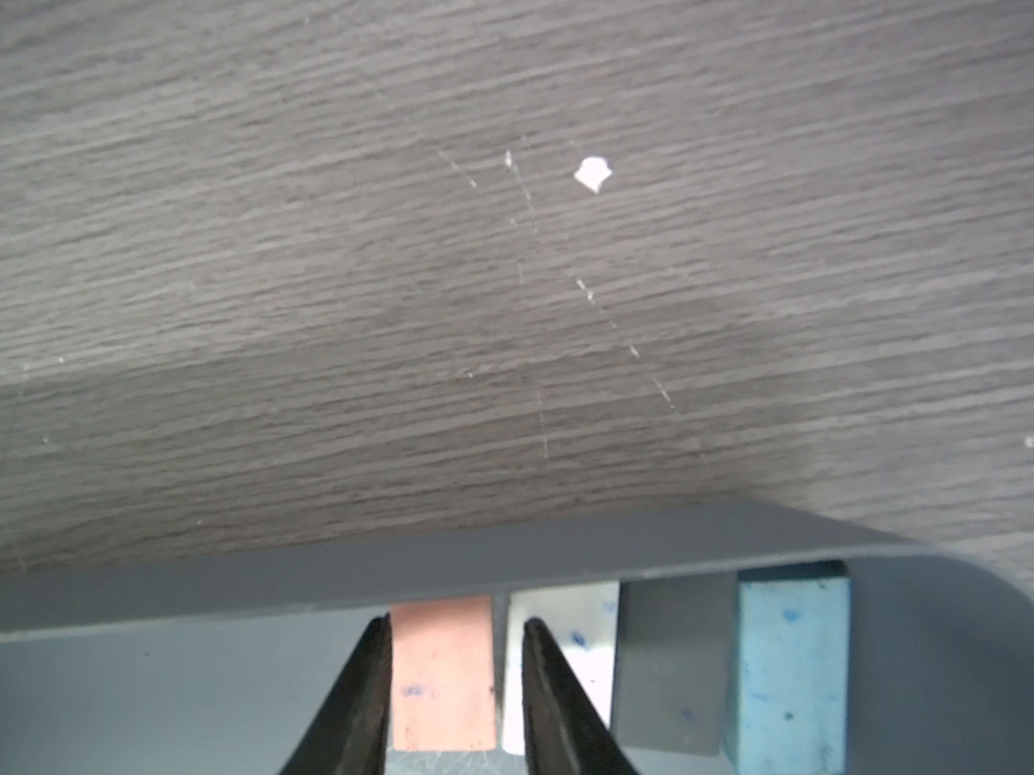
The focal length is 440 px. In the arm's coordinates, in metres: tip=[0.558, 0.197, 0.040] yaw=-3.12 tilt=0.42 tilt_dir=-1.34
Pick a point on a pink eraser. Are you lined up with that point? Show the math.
Pink eraser: at (443, 675)
Where the gripper would land: (474, 622)
Error right in the image ≈ -0.007 m
Error up in the image ≈ -0.014 m
Image right, in the arm's axes = (cos(yaw), sin(yaw)) = (cos(-3.12), sin(-3.12)) = (-1.000, -0.022)
Image up, in the arm's axes = (-sin(yaw), cos(yaw)) = (0.022, -1.000)
Move = error right * image right + error up * image up = -0.007 * (-1.000, -0.022) + (-0.014) * (0.022, -1.000) = (0.007, 0.014) m
Goal = tip + move = (0.558, 0.197) + (0.007, 0.014) = (0.565, 0.211) m
Length of the move = sqrt(0.007^2 + 0.014^2) = 0.016 m
Lined up (within 0.02 m)? 0.016 < 0.02, so yes
